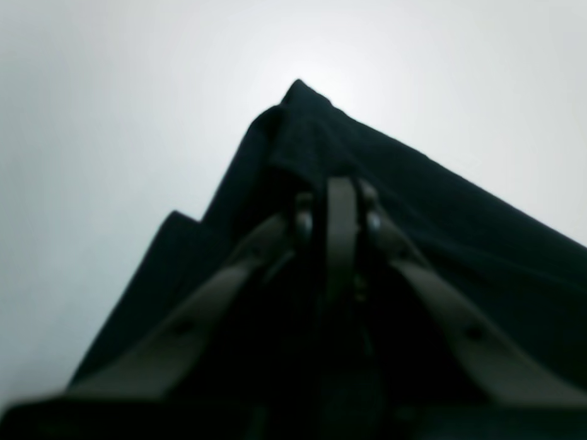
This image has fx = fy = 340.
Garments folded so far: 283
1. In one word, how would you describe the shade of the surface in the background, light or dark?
Light
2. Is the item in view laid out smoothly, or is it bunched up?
It is bunched up, with visible folds.
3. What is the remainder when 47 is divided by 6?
The remainder is 5.
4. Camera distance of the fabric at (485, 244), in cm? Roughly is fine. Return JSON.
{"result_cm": 16}
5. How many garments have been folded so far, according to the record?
283 garments
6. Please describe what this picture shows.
The picture shows a close, somewhat blurry view of a dark, bunched piece of cloth against a plain, pale background.
